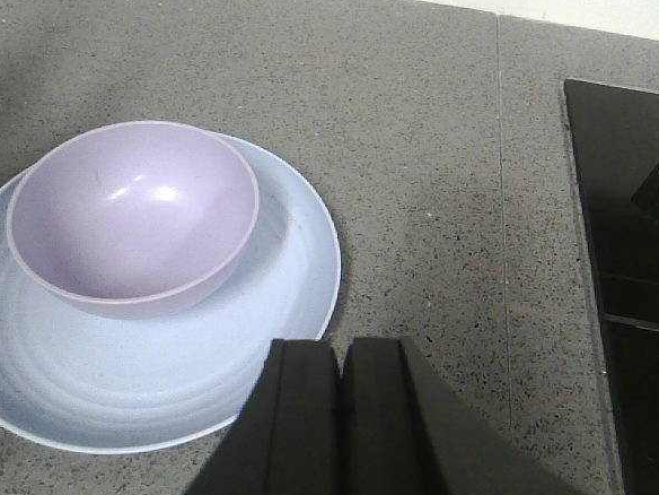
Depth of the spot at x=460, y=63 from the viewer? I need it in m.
Approx. 0.525 meters.
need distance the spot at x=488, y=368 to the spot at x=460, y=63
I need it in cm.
Approx. 31.0 centimeters.
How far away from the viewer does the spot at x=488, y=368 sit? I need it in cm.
Approx. 34.2 centimeters.
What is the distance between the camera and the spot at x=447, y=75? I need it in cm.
Approx. 51.3 centimeters.
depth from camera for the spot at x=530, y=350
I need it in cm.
Approx. 35.2 centimeters.
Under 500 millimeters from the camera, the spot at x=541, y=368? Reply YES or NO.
YES.
